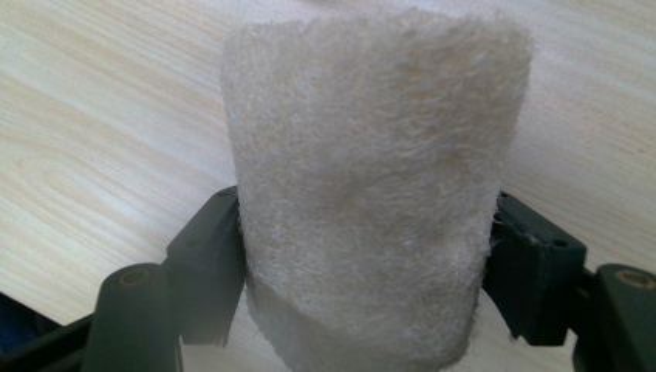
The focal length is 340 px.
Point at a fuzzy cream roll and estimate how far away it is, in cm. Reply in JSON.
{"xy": [375, 99], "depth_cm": 5.2}
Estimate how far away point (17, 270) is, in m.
0.166
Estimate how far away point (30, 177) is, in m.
0.150
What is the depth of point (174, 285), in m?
0.068
